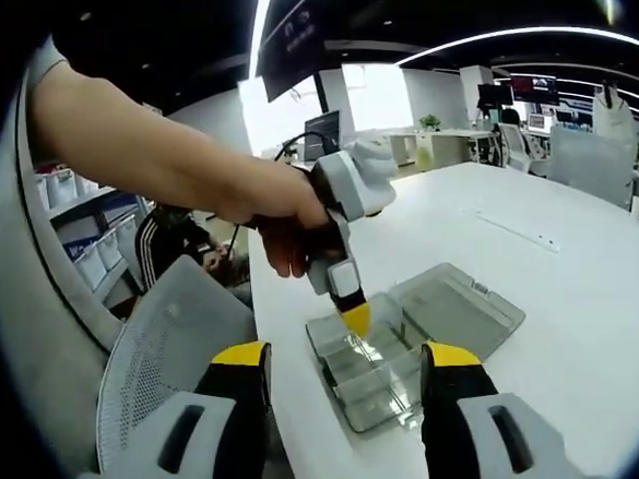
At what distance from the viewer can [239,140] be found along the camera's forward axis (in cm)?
380.4

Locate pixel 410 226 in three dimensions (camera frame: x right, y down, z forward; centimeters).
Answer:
(22.7, -3.4, 54.8)

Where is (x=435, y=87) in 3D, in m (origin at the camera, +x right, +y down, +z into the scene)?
(2.705, -3.723, 4.170)

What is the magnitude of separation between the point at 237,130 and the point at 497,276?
4.41 metres

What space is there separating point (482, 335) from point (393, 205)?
0.55m

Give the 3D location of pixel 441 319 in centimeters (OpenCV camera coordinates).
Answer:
(15.4, 10.2, 25.1)

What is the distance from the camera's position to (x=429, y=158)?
3.50 meters

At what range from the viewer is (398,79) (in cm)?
403.1

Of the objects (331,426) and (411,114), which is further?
(411,114)

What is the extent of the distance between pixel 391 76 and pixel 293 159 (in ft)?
11.19

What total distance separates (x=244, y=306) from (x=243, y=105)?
169.06 inches

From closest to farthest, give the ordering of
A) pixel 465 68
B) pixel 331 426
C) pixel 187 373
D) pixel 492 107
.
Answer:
pixel 331 426 → pixel 187 373 → pixel 492 107 → pixel 465 68

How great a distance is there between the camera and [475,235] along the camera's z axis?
43.3 cm

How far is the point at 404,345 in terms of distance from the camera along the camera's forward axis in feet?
0.85

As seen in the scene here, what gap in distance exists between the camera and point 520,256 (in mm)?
319

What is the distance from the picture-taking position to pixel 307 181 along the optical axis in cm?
20.2

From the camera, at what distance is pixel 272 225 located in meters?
0.22

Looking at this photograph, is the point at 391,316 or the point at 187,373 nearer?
the point at 187,373

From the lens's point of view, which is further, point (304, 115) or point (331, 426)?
point (304, 115)

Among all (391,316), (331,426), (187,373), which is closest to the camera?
(331,426)

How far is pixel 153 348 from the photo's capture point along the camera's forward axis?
0.19 metres

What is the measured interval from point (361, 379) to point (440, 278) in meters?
0.20

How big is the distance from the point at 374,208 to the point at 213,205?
14.1cm
